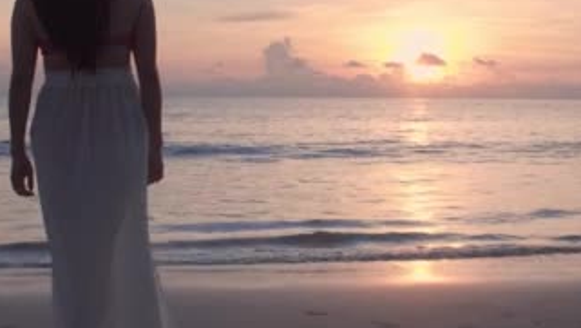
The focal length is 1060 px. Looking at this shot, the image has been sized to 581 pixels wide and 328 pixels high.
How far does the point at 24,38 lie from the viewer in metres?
4.09

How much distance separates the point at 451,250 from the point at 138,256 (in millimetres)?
7916

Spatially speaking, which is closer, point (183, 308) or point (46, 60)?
point (46, 60)

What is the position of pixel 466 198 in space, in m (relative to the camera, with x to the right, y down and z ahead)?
(3.12, 0.61, 18.77)

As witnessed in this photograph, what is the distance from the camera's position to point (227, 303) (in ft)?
25.9

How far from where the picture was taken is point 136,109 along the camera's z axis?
4156 mm

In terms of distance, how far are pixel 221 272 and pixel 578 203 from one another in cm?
923

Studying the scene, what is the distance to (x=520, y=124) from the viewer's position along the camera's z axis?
58113 millimetres

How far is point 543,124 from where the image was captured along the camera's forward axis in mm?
58711

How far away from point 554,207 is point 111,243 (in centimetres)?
1385

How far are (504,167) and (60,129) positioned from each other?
23987 millimetres

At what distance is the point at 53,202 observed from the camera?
4.17m

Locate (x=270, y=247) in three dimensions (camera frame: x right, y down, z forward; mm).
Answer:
(-233, 986, 12637)

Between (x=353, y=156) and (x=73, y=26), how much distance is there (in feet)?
88.6

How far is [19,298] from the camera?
27.2 feet

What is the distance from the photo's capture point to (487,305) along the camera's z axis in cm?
741

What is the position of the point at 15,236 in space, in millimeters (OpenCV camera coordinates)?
(-3341, 881, 13182)

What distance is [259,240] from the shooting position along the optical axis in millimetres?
13287

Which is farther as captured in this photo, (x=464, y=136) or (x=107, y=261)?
(x=464, y=136)

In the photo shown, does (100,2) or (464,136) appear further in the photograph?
(464,136)

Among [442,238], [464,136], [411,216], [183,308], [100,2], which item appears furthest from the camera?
[464,136]

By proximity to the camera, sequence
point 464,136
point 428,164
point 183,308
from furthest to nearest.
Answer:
point 464,136 > point 428,164 > point 183,308

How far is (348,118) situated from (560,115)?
1937cm
